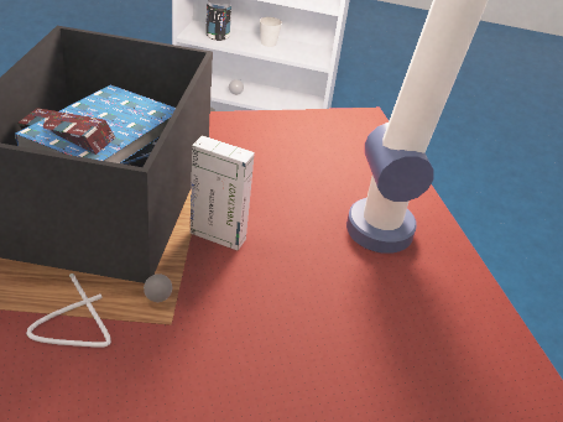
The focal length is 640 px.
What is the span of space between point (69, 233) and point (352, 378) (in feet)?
1.548

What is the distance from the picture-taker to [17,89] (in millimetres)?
1082

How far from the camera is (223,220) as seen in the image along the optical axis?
107.4cm

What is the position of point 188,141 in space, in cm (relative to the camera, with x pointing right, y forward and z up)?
(-16.3, 112.1, 12.2)

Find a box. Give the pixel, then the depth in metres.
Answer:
(220, 192), 1.039 metres

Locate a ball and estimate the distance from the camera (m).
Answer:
(157,287), 0.968 m

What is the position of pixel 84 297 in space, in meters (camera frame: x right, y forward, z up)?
(-0.297, 0.979, -0.130)

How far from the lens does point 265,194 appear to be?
1.232 metres

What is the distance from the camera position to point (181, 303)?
3.279 ft

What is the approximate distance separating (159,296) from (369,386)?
0.337 metres

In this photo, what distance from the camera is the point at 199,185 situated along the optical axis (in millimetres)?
1048

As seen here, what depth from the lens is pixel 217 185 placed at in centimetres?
103.3

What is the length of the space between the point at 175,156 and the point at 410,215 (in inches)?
17.43

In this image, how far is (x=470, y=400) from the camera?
91.7 cm

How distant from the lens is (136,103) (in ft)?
3.747
